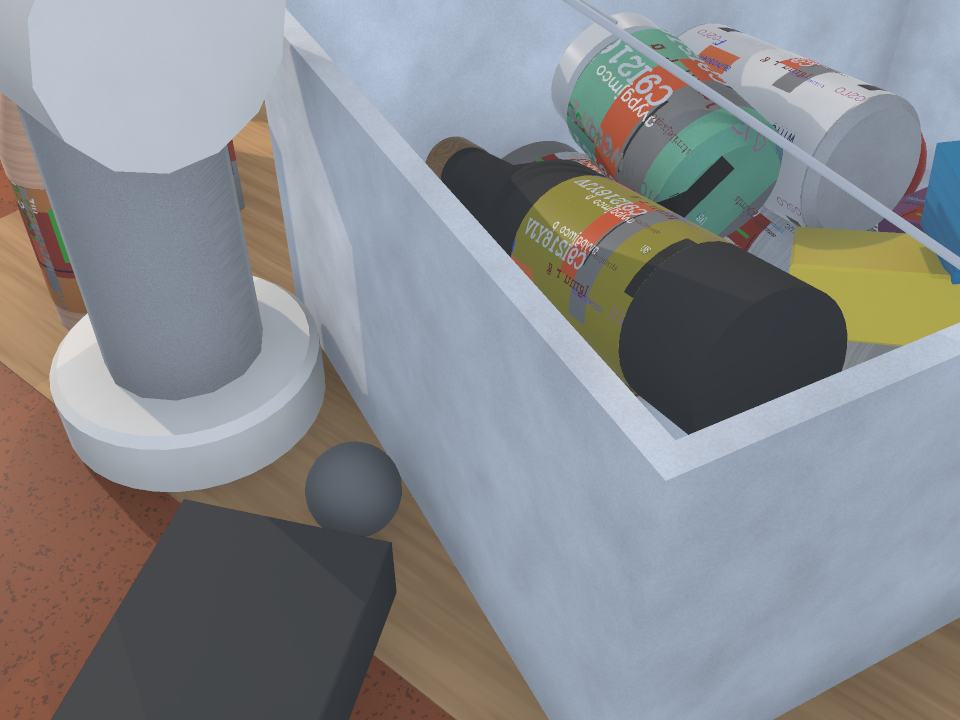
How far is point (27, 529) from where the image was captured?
1.428ft

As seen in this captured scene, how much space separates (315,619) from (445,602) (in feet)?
0.208

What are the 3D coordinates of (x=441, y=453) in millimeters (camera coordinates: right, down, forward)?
(-14, 35, 385)

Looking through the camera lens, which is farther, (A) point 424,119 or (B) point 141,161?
(A) point 424,119

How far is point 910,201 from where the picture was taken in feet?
1.725

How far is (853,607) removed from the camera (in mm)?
338

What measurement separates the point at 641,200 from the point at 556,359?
0.127 metres

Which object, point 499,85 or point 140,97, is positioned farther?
point 499,85

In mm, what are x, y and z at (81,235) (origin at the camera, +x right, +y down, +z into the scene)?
(-151, -47, 388)

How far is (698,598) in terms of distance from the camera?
0.908ft

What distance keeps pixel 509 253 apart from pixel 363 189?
6.3cm

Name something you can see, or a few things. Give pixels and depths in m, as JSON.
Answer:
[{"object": "bottle", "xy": [651, 286], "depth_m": 0.326}]

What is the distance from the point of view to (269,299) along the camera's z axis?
49.2 centimetres

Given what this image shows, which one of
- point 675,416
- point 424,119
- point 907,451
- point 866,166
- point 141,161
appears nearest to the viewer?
point 907,451

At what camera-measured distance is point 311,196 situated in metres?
0.439

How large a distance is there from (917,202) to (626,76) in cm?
20.1

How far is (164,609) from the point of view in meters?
0.365

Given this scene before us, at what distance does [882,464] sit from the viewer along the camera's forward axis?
0.918ft
